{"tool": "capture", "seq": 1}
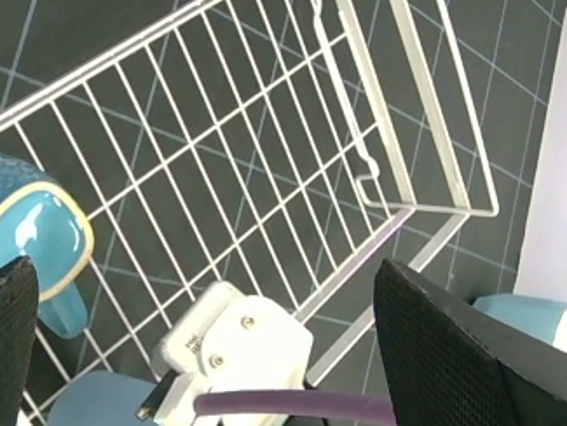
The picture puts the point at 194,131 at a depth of 53 centimeters.
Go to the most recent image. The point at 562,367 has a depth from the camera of 9 centimeters.
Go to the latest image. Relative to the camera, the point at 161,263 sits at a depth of 52 centimeters.
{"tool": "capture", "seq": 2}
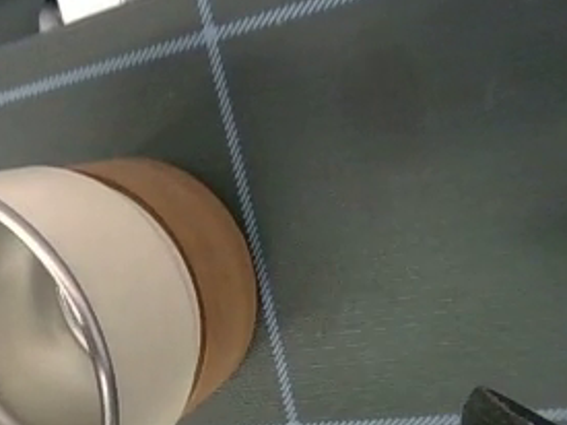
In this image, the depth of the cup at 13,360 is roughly 21 centimeters.
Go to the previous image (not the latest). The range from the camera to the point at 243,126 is 56 centimeters.
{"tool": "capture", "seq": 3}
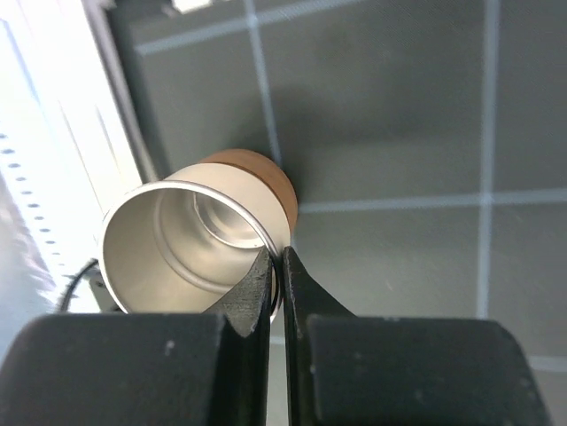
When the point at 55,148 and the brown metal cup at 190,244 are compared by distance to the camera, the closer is the brown metal cup at 190,244.
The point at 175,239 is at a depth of 18 centimeters.
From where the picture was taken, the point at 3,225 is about 30 centimeters away.
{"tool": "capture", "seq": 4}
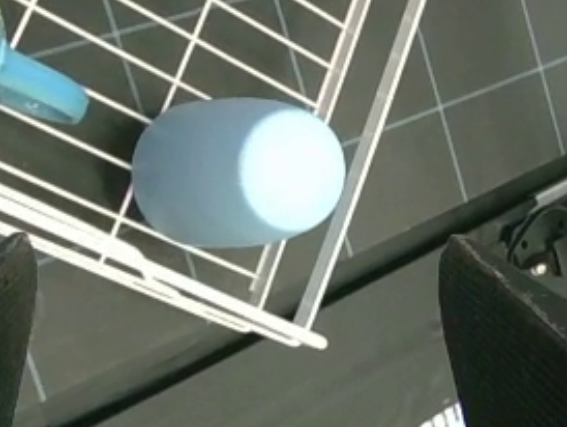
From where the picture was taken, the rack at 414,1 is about 43 centimeters away.
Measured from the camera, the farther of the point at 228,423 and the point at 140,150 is the point at 228,423.
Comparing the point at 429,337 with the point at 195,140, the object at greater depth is the point at 429,337.
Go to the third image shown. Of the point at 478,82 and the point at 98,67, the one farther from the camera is the point at 98,67.
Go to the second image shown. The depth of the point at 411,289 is 20 centimeters.
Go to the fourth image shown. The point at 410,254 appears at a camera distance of 57 centimeters.
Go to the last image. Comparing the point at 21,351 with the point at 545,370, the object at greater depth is the point at 21,351.
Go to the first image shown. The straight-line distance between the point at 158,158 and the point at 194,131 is 4 centimeters.
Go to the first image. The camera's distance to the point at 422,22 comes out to 71 centimeters.
